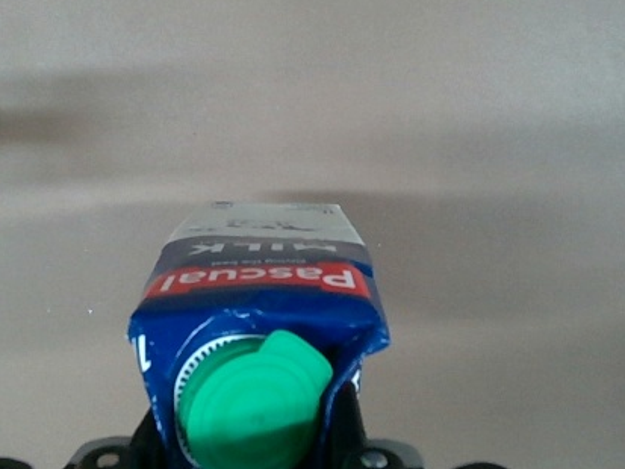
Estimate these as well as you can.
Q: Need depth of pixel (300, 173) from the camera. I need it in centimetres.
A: 41 centimetres
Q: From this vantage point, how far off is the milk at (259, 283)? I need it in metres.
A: 0.14 metres
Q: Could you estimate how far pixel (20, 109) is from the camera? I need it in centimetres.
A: 39 centimetres
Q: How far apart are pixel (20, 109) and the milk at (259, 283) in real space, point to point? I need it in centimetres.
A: 33 centimetres
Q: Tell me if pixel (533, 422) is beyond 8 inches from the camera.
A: yes
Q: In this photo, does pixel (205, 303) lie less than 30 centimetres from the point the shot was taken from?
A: yes
